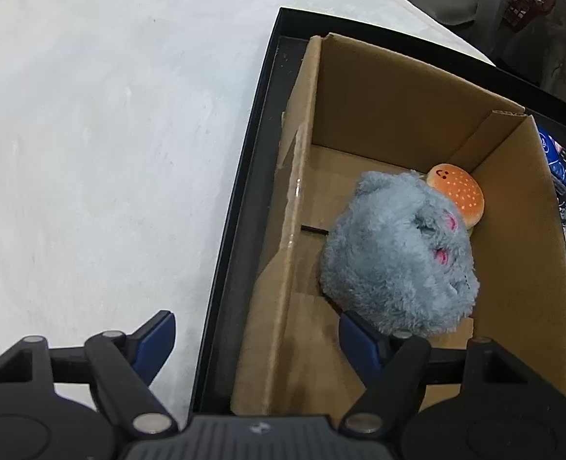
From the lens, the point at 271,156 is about 25.8 centimetres away.
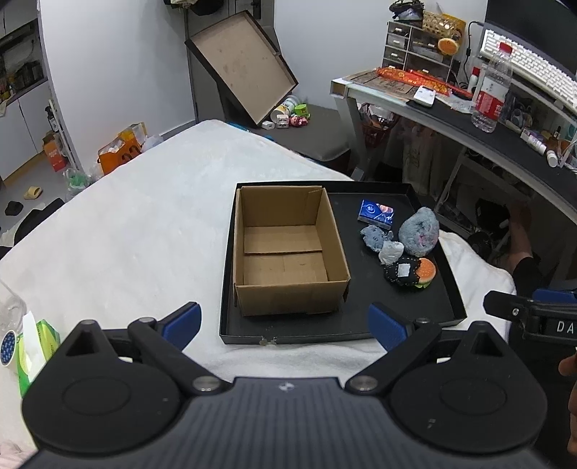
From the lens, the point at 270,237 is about 50.3 centimetres away.
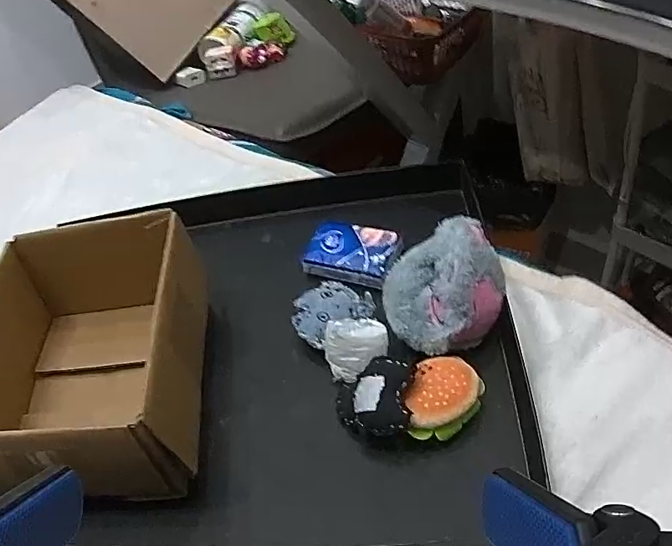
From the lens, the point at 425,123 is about 90.0 centimetres away.
